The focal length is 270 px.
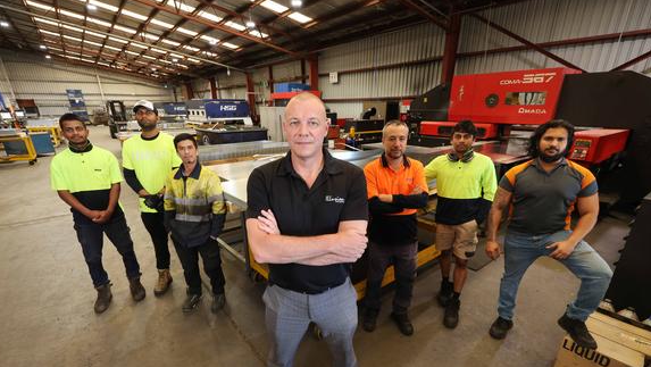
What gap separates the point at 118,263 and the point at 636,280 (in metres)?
5.78

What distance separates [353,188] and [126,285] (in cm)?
334

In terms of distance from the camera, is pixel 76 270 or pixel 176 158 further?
pixel 76 270

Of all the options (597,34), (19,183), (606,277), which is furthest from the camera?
(19,183)

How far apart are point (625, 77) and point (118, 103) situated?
21585 millimetres

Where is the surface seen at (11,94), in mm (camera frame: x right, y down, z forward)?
(-26460, -7497, 23556)

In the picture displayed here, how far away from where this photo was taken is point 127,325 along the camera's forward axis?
263 cm

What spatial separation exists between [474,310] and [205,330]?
2691mm

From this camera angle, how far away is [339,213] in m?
1.35

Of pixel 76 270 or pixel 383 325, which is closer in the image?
pixel 383 325

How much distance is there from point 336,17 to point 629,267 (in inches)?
408

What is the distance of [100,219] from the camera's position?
8.47ft

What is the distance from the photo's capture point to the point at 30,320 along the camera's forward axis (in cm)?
274

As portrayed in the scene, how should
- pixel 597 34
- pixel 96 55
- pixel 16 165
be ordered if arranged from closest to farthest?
pixel 597 34 < pixel 16 165 < pixel 96 55

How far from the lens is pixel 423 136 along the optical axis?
17.4 feet

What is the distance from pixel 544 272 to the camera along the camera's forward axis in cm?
335

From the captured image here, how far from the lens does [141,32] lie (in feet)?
47.5

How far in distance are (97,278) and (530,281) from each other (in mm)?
4877

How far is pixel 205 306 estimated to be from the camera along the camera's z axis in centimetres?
285

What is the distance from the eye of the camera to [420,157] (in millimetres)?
3974

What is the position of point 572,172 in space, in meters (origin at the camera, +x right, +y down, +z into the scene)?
(1.85, -0.09, 1.95)

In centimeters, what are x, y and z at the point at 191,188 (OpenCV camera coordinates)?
(-117, 4, 238)
